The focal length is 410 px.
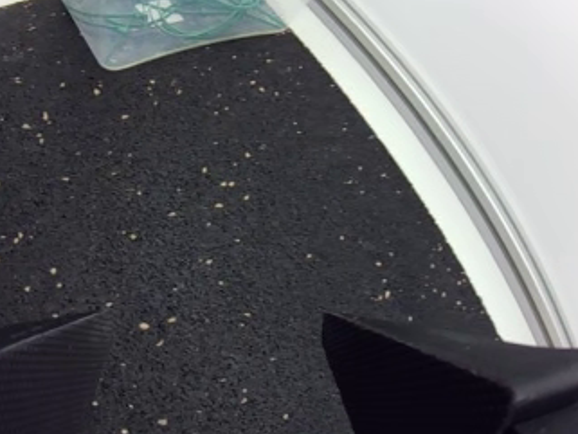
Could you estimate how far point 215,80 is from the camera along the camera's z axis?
0.37 metres

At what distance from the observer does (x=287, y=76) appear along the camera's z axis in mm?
411

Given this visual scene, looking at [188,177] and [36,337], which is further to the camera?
[188,177]

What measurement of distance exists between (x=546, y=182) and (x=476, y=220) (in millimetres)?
104

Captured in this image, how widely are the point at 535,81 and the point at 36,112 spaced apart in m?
0.50

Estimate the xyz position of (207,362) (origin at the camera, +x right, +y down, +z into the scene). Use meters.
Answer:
(-0.053, 0.100, 0.263)

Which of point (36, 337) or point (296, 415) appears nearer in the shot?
point (36, 337)

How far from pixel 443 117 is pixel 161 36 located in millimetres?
340

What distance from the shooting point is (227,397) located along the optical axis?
0.26 m

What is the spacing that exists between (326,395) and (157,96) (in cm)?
28.3

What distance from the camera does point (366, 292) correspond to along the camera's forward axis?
34.4 centimetres

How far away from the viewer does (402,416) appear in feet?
0.23

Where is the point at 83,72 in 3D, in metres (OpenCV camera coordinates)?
(-0.175, -0.128, 0.309)

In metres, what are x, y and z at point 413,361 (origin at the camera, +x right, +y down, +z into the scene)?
(0.024, 0.026, 0.071)

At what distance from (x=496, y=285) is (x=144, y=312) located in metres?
0.40

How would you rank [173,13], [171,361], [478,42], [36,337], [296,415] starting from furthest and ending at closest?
[478,42], [173,13], [296,415], [171,361], [36,337]

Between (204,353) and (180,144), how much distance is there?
167 millimetres

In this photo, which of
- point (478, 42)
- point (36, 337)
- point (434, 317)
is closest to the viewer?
point (36, 337)

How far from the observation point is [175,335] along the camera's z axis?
0.26m

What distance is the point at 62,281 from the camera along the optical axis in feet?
0.79

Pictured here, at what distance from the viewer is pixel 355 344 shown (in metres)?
0.09

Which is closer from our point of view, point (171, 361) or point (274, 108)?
point (171, 361)

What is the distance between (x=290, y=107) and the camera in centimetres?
39.4
